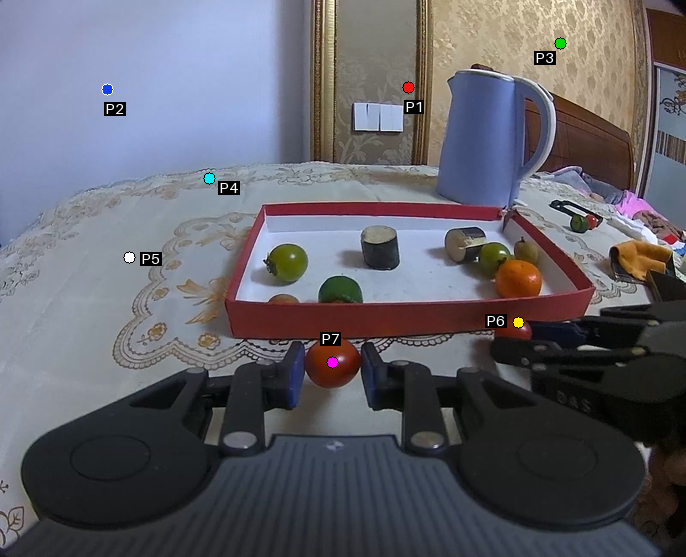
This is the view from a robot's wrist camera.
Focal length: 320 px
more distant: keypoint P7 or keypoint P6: Keypoint P6.
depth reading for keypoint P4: 58.4 cm.
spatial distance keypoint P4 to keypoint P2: 55.7 cm.
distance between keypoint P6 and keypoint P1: 93.1 cm.
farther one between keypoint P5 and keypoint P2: Keypoint P2.
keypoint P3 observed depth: 98.0 cm.
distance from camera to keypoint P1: 88.0 cm.
